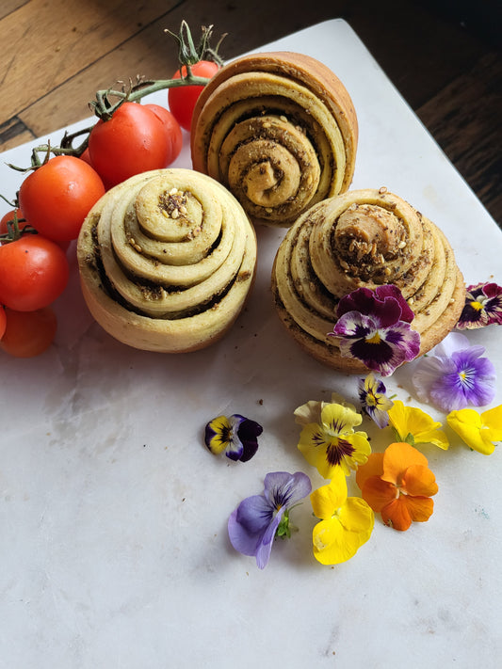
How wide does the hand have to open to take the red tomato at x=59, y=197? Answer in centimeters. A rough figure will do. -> Approximately 4 cm.
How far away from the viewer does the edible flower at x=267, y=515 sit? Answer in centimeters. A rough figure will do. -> Close to 41 cm.
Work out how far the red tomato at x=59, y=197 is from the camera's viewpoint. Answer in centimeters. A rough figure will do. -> Roughly 43 cm from the viewpoint.
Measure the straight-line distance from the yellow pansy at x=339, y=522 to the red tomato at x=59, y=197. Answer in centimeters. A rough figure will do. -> My estimate is 19 cm.
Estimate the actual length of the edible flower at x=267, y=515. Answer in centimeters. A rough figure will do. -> Somewhere around 4 cm.
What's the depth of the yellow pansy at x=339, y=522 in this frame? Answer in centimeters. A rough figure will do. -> Maybe 40 cm.
